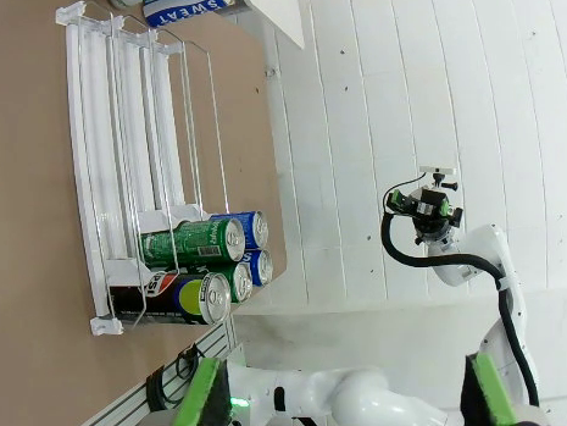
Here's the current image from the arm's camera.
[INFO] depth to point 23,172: 38.5 cm
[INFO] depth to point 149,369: 54.8 cm
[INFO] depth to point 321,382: 90.3 cm
